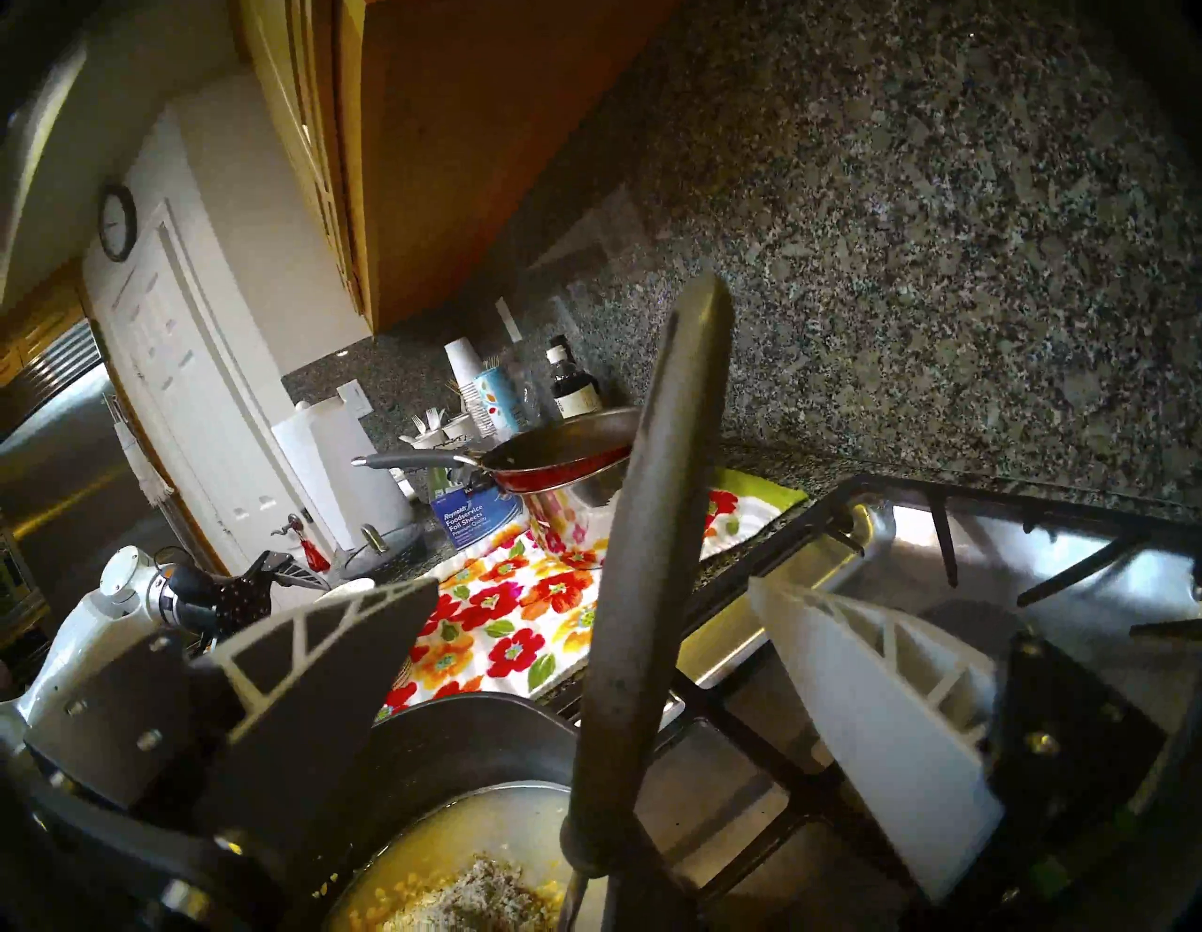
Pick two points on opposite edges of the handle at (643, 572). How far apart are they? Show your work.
Actual size: about 1.6 cm
Edges: (606, 565), (692, 583)
Apparent size = sqrt((692 - 606)^2 + (583 - 565)^2) = 88 px
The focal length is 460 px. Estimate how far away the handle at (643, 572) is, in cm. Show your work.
Depth = focal length * actual size / apparent size = 460 * 1.6 / 88 = 8.4 cm
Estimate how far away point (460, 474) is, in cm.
72.1
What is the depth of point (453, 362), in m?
1.133
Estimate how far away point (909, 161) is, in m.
0.267
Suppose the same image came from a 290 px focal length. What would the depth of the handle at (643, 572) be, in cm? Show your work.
Depth = focal length * actual size / apparent size = 290 * 1.6 / 88 = 5.3 cm
